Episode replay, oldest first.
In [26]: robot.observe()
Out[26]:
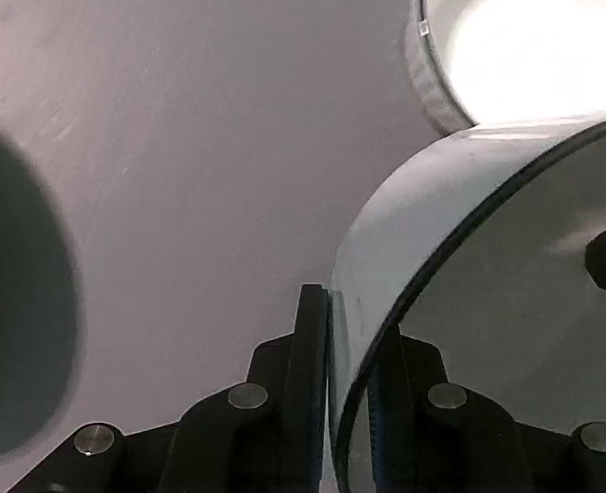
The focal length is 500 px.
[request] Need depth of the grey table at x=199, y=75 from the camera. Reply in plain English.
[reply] The grey table at x=199, y=75 is at a depth of 18.8cm.
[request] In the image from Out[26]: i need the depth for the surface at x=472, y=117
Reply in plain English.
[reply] In camera coordinates, the surface at x=472, y=117 has a depth of 14.8cm.
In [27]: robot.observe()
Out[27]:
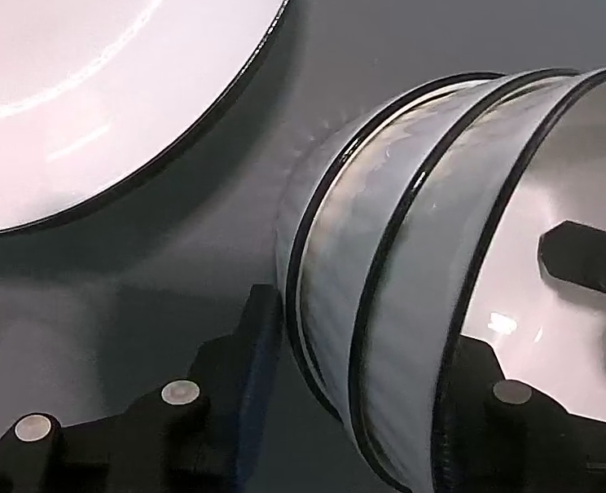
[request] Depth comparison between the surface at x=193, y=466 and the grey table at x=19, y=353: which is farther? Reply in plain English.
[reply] Checking the surface at x=193, y=466 against the grey table at x=19, y=353, the farther from the camera turns out to be the grey table at x=19, y=353.
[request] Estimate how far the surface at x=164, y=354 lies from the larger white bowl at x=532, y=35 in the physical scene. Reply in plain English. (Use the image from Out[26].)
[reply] The Euclidean distance from the larger white bowl at x=532, y=35 to the surface at x=164, y=354 measures 21.3cm.
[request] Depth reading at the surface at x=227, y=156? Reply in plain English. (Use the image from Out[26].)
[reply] From the lens, the surface at x=227, y=156 is about 19.3cm away.
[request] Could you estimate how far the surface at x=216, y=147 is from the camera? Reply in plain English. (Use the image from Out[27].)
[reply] From the lens, the surface at x=216, y=147 is about 14.8cm away.
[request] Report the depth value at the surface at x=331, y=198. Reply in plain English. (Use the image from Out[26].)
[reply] The photo places the surface at x=331, y=198 at a depth of 20.0cm.
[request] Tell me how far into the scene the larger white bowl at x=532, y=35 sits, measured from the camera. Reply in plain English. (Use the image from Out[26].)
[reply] Measured from the camera, the larger white bowl at x=532, y=35 is 19.5cm away.
